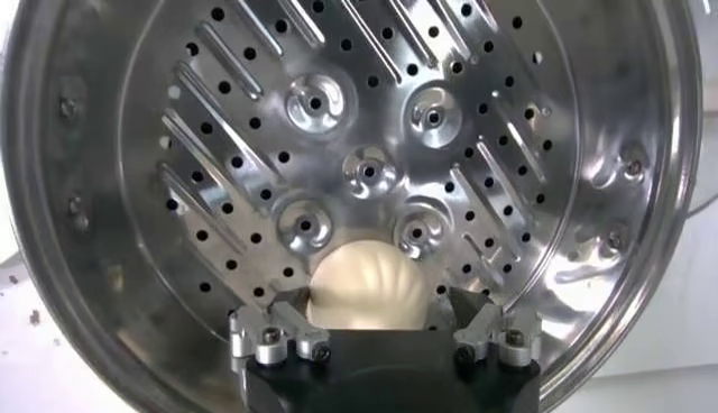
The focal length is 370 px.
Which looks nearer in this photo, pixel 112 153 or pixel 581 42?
pixel 112 153

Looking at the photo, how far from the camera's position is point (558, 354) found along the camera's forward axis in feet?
0.64

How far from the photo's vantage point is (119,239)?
7.58 inches

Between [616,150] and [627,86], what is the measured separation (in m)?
0.04

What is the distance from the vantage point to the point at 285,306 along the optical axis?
0.17m

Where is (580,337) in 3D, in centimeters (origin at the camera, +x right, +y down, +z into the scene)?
(11.6, 6.7, 19.7)

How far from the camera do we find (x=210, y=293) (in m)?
0.23

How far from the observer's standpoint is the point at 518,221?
25.6cm

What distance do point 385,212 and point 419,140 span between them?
5.0 centimetres

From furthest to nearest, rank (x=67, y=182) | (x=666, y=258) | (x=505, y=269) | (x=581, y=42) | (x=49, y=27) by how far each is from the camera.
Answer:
1. (x=505, y=269)
2. (x=581, y=42)
3. (x=666, y=258)
4. (x=67, y=182)
5. (x=49, y=27)

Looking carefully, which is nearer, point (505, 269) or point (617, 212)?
point (617, 212)

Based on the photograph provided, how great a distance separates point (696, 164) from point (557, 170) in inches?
3.08

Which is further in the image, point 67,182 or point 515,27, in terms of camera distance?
point 515,27

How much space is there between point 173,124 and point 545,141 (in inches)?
9.25

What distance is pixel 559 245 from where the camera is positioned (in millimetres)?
255

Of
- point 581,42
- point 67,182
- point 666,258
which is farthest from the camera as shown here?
point 581,42

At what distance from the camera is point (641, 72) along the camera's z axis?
19.4 centimetres

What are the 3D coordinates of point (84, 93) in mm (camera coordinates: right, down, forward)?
(-123, -52, 163)

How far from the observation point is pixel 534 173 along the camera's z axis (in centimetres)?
25.2

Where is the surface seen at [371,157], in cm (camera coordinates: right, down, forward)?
(0.5, -3.3, 22.9)

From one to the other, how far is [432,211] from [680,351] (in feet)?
1.57

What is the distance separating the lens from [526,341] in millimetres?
148

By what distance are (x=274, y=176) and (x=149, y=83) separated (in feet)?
0.27
